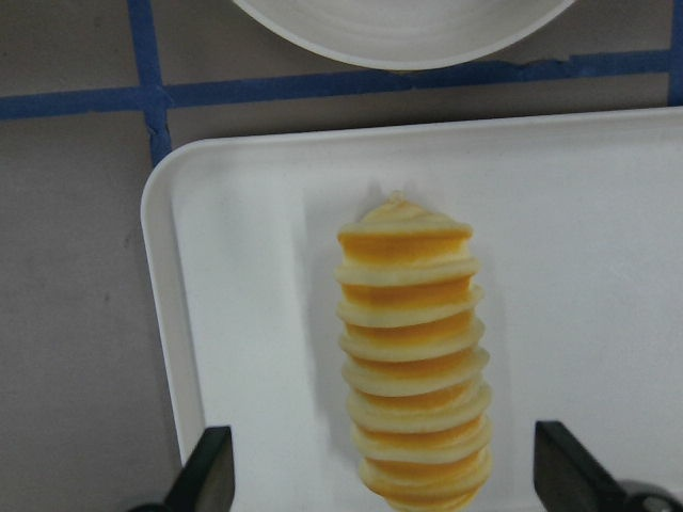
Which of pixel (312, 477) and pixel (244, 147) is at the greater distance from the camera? pixel (312, 477)
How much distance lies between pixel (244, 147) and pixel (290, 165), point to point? roughly 22 millimeters
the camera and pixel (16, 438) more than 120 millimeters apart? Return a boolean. true
